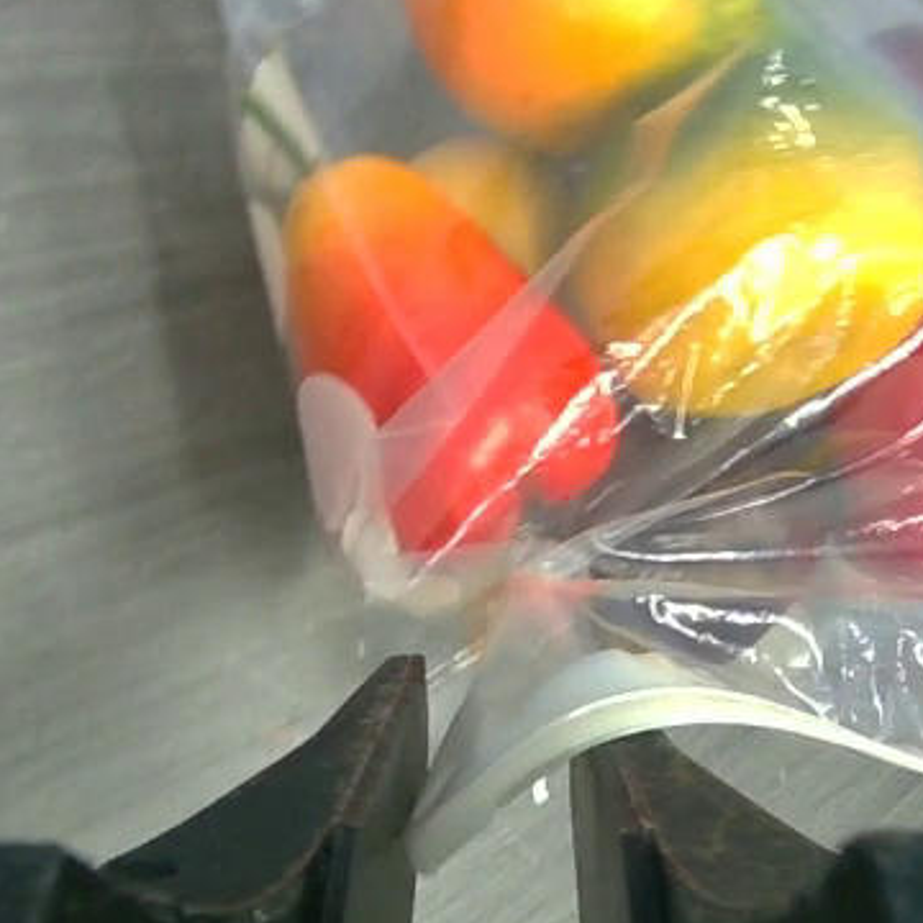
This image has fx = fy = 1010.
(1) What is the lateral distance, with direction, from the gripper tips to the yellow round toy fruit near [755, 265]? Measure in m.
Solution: right by 0.046 metres
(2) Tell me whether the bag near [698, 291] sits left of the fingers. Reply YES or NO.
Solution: NO
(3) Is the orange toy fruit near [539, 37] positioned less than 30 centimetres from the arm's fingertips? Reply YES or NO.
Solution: YES
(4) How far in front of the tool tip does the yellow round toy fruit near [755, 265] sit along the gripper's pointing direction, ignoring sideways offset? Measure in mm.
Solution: 74 millimetres
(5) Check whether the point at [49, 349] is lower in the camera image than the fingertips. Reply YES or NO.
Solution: NO
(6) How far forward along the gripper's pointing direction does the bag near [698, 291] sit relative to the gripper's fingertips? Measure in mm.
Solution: 71 millimetres
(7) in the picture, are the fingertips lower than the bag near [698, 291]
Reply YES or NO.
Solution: YES
